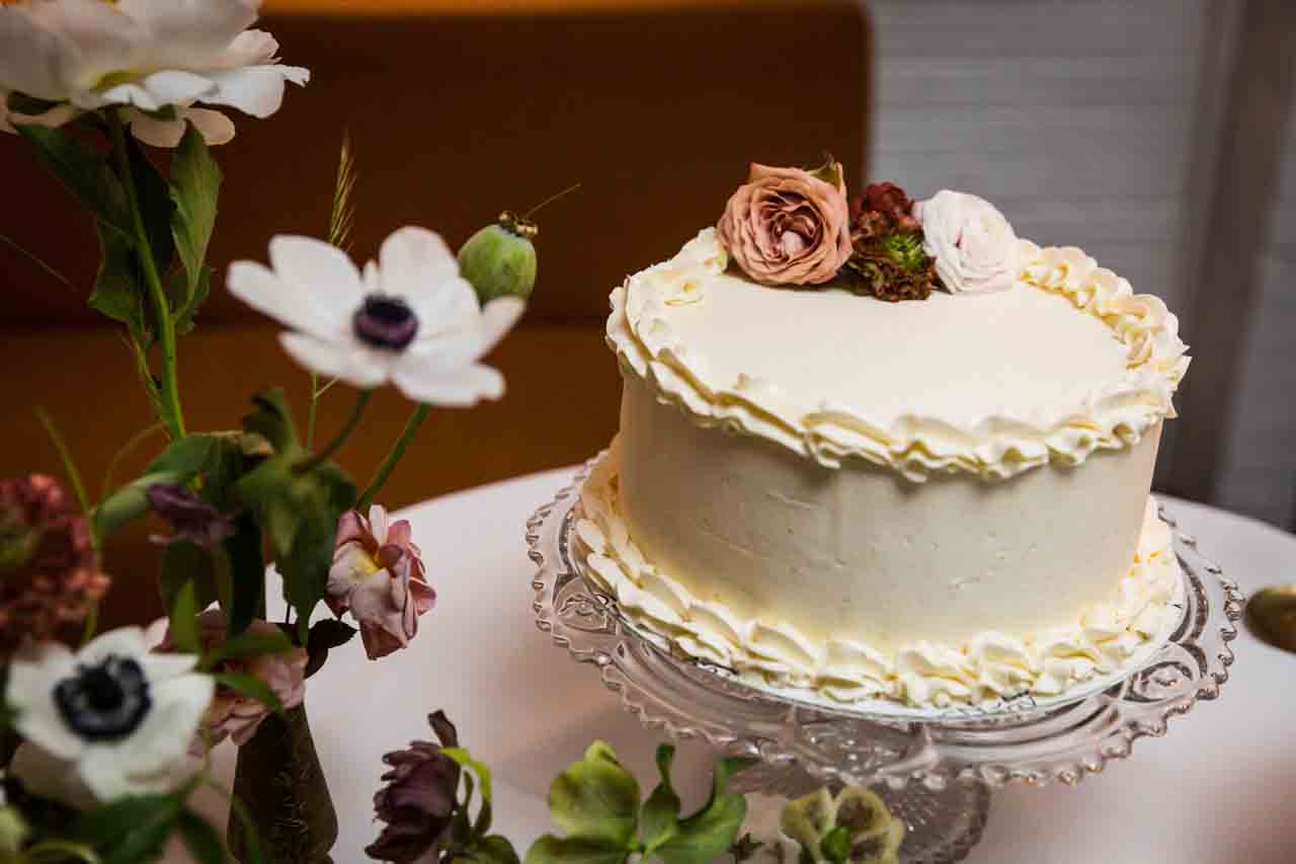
1. Could you tell me the width of the flower stem at (152, 283) in centimeters?
0.4
2. Could you tell me the width of the white frosted cake at (888, 451) in centimeters?
20.6
3. Sanity check: how long is the floral arrangement at (866, 235) really in centimeters?
12.5
4. Estimate depth: the cake stand pedestal. Answer in centimeters.
82.1
5. How much length does the cake stand pedestal have in centimeters?
26.6
